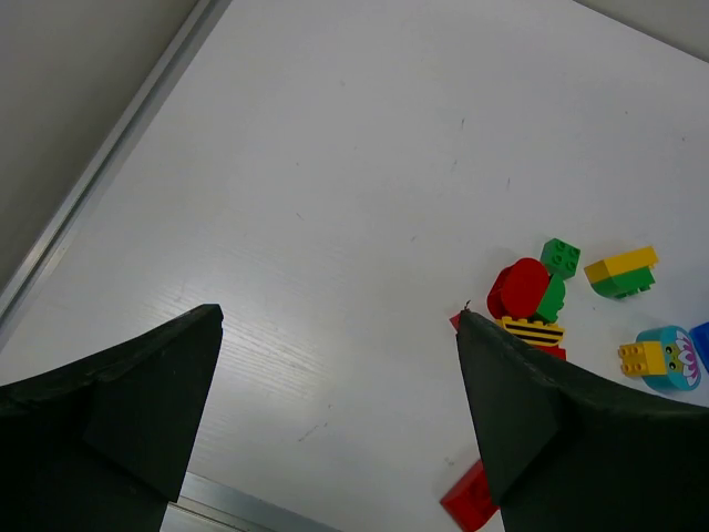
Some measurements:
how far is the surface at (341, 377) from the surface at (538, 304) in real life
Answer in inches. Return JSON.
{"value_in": 7.8}

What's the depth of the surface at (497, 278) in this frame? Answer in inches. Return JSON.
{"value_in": 17.1}

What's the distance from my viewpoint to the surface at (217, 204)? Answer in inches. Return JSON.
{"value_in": 16.6}

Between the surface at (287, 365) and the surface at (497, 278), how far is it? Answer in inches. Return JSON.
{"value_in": 8.7}

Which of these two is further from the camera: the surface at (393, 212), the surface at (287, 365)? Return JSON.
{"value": "surface at (393, 212)"}

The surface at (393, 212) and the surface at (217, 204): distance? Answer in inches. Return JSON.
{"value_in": 6.9}

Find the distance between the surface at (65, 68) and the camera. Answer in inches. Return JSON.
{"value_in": 15.3}

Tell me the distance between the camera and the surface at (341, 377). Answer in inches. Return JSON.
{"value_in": 15.5}

